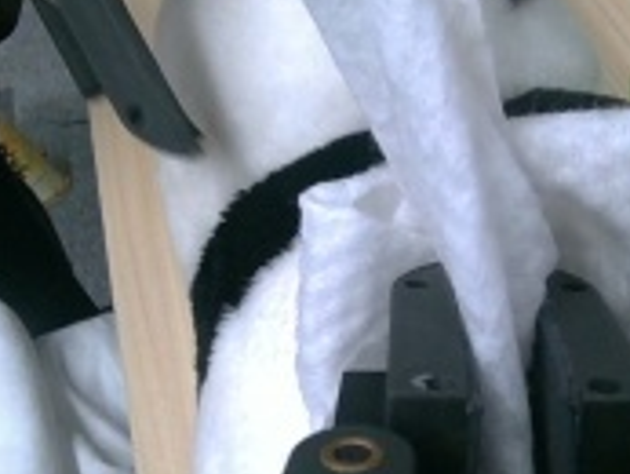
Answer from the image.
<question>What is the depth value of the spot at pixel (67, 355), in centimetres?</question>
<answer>42.3 cm.</answer>
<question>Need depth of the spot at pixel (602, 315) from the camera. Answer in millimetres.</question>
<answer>87 mm.</answer>
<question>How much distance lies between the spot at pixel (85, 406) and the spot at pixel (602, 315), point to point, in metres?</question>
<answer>0.344 m.</answer>
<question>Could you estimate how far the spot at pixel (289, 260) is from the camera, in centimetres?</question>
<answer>14.6 cm.</answer>
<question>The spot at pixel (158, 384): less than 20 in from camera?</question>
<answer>Yes.</answer>
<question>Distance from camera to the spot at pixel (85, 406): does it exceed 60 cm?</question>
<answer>No.</answer>
